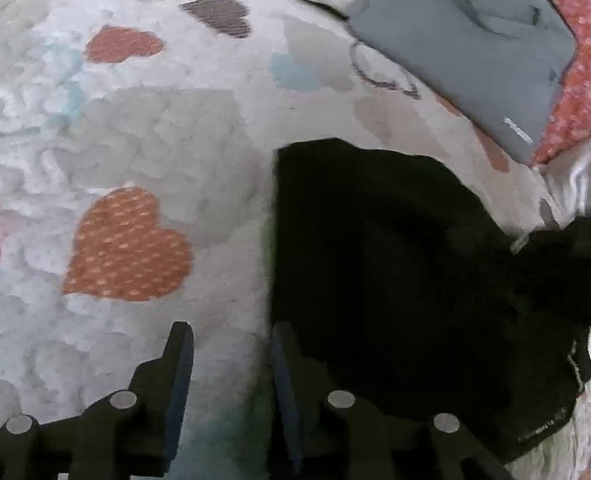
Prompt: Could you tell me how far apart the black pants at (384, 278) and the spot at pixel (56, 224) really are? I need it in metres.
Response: 0.155

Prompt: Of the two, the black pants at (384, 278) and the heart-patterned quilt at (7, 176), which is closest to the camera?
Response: heart-patterned quilt

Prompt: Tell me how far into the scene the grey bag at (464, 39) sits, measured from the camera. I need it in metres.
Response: 0.395

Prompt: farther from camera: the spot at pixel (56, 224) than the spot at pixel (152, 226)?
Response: no

